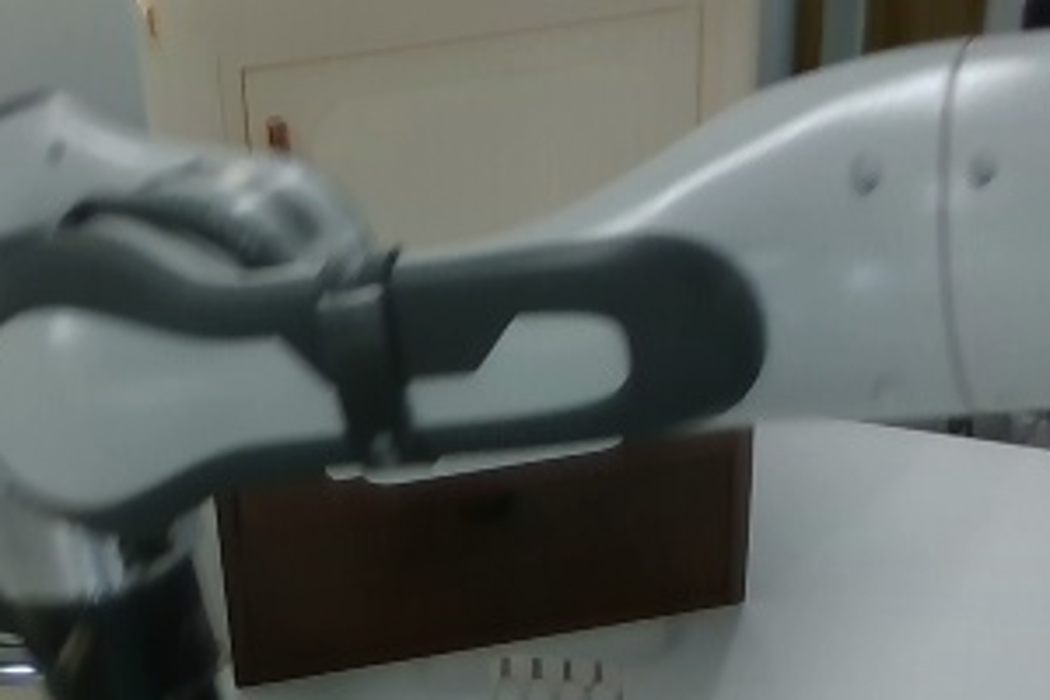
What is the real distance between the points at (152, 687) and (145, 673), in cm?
0.7
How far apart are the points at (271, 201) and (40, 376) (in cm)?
12.0
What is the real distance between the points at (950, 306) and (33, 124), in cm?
32.5
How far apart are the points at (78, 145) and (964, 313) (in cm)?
31.3
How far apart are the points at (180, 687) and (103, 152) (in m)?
0.21
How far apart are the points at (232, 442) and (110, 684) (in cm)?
19.6
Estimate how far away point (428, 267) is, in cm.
62.1
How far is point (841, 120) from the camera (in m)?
0.61
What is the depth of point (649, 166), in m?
0.63
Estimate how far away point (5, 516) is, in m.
0.80
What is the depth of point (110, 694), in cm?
82.5
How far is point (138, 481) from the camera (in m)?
0.66
